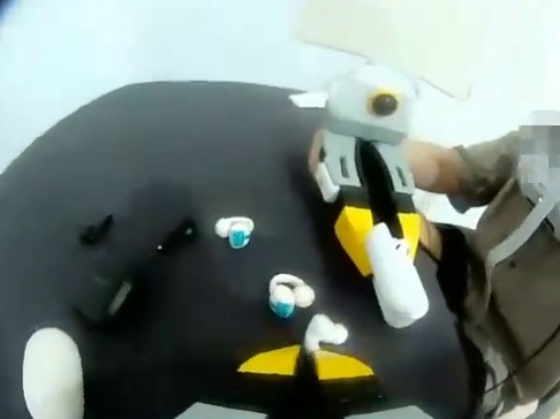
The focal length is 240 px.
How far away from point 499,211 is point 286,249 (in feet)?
1.096

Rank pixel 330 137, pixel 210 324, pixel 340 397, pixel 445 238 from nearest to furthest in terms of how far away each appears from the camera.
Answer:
pixel 340 397
pixel 210 324
pixel 330 137
pixel 445 238

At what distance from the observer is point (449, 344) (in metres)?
0.121

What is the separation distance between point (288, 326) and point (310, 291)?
0.024 m

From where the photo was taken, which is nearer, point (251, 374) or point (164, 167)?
point (251, 374)

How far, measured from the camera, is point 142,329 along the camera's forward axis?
0.111 metres

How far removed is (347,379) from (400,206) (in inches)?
5.38

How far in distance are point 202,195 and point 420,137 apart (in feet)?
2.515

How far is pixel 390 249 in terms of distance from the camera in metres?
0.127

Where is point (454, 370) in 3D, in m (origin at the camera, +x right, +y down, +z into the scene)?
(0.115, 0.105, 0.105)

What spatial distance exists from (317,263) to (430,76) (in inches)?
29.01

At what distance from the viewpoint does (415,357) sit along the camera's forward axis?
114 mm

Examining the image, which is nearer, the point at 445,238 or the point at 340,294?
the point at 340,294

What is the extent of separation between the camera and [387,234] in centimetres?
13.5

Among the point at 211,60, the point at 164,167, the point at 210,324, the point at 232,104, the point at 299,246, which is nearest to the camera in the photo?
the point at 210,324

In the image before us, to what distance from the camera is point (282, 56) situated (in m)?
0.572

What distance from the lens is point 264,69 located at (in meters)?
0.596

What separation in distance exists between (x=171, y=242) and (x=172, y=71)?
2.141 feet

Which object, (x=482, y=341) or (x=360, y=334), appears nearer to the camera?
(x=360, y=334)

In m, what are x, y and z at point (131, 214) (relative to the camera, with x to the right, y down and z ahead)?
(-0.125, 0.001, 0.178)

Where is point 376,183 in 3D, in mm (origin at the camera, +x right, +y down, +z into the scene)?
(81, -23, 195)

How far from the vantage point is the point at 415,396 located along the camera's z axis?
0.093 meters

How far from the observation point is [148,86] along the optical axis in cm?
53.9
